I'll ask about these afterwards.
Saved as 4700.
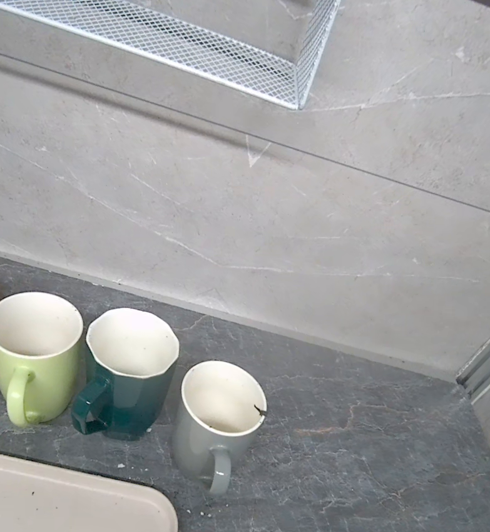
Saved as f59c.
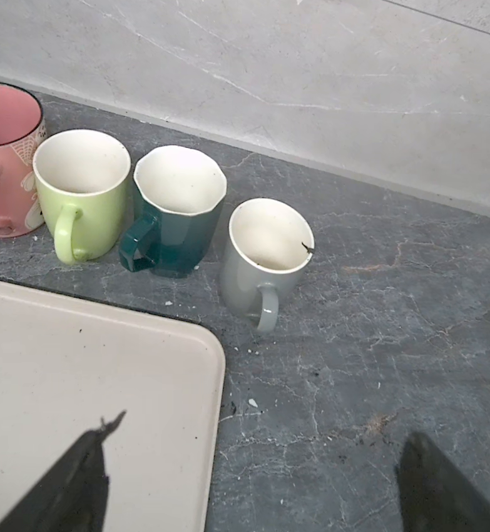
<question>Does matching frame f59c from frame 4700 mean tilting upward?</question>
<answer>no</answer>
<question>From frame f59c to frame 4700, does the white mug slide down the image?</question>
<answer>yes</answer>
